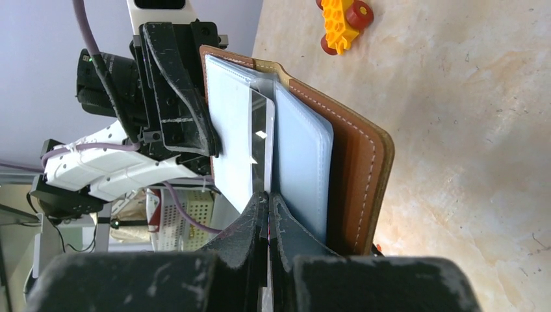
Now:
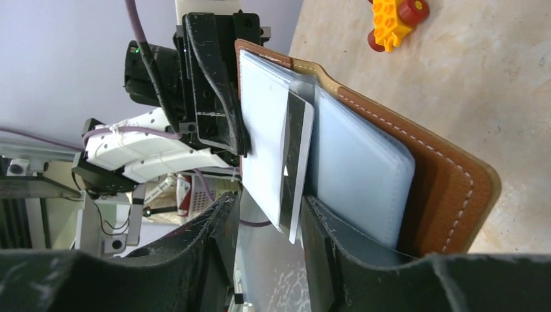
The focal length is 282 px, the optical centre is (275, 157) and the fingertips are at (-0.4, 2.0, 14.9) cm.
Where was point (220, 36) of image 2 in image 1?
[180, 45]
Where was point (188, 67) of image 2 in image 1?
[149, 76]
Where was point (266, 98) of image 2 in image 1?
[232, 98]
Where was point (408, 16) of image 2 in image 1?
[355, 21]
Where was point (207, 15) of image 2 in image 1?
[165, 25]
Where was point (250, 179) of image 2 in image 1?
[223, 180]
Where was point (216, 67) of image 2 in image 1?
[178, 74]
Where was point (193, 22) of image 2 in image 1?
[151, 31]
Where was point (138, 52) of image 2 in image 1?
[91, 62]
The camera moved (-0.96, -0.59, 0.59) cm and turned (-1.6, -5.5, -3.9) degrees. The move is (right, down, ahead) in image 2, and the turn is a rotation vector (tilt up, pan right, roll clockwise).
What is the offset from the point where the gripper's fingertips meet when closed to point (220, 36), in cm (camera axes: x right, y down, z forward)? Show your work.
Same point in image 1: (180, 45)
Lens distortion: small
Corrected for the turn = (180, 45) rotated by (1.6, 5.5, 3.9) degrees = (216, 34)
Parallax in x = 216 − 220 = -4 px, too small to triangulate
Depth ≈ 22.5 cm
Right of the camera = (x − centre x) × depth ÷ focal length = (220 − 275) × 22.5 ÷ 282 = -4.4 cm
Down from the camera = (y − centre y) × depth ÷ focal length = (36 − 157) × 22.5 ÷ 282 = -9.7 cm
From the fingertips = (right, down, depth) − fingertips = (-4.4, -9.7, 22.5) − (-0.4, 2.0, 14.9) = (-4.0, -11.7, 7.6) cm
Between the fingers? no
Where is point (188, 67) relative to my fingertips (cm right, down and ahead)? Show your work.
Same point in image 1: (149, 76)
Lens distortion: small
Corrected for the turn = (149, 76) rotated by (1.6, 5.5, 3.9) degrees = (185, 63)
Parallax in y = 63 − 67 = -4 px, too small to triangulate
Depth ≈ 23.6 cm
Right of the camera = (x − centre x) × depth ÷ focal length = (188 − 275) × 23.6 ÷ 282 = -7.3 cm
Down from the camera = (y − centre y) × depth ÷ focal length = (67 − 157) × 23.6 ÷ 282 = -7.5 cm
From the fingertips = (right, down, depth) − fingertips = (-7.3, -7.5, 23.6) − (-0.4, 2.0, 14.9) = (-6.9, -9.5, 8.7) cm
Between the fingers? no
